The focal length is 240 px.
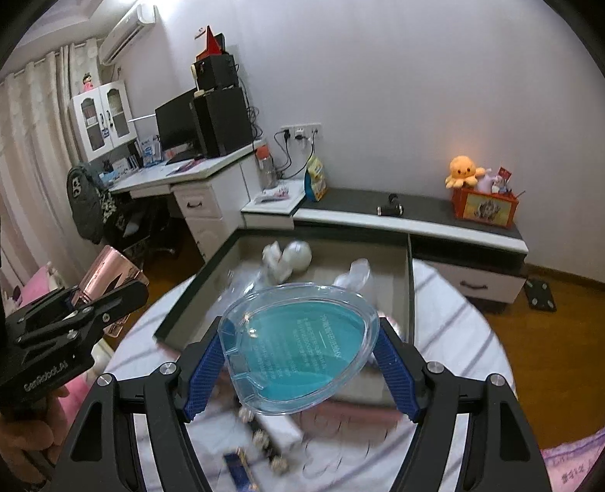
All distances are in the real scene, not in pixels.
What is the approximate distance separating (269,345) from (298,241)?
270 mm

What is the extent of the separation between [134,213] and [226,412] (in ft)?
5.949

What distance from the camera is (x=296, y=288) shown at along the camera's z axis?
0.123 m

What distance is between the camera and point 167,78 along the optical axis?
4.263 ft

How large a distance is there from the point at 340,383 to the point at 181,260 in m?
1.913

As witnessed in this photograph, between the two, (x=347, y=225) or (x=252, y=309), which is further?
(x=347, y=225)

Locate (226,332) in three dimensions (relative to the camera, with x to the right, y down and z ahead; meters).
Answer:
(-0.037, 0.042, 0.106)

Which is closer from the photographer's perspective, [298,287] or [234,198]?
[298,287]

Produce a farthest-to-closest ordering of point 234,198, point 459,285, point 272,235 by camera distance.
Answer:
point 234,198 → point 459,285 → point 272,235

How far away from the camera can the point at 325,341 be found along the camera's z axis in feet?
0.359

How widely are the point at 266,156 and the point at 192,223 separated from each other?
574 mm

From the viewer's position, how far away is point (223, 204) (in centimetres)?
114.9

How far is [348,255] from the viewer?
0.358 meters

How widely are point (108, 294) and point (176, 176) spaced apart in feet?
3.843

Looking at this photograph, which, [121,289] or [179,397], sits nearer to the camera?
[179,397]

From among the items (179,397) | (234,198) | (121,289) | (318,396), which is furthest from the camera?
(234,198)

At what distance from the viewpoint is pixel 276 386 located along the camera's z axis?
0.096 meters

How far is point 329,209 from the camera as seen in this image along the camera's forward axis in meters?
1.179

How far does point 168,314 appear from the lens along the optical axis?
256mm

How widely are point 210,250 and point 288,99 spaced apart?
0.993 meters

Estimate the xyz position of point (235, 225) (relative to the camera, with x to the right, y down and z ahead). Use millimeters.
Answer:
(-361, -114, 1252)

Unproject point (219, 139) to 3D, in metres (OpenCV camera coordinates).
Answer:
(-0.430, -0.564, 1.106)

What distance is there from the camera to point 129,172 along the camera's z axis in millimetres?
1693
